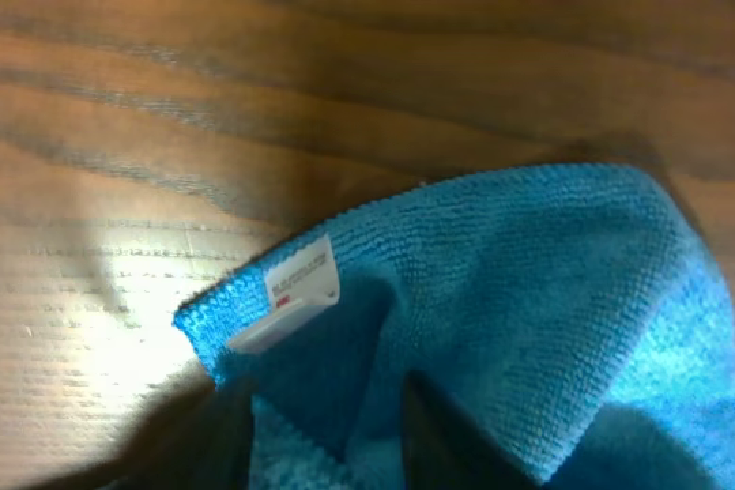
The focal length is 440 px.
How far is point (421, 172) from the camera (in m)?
0.118
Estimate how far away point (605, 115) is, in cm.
11.6
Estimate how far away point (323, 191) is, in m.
0.117
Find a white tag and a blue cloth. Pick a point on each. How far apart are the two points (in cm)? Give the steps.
White tag: pixel (301, 281), depth: about 11.2 cm
Blue cloth: pixel (534, 287), depth: about 10.3 cm
Offset in the image plane: about 5.5 cm
Depth offset = 11.2 - 10.3 = 0.9 cm
Distance = sqrt(offset in the image plane^2 + depth offset^2) = sqrt(5.5^2 + 0.9^2) = 5.6 cm
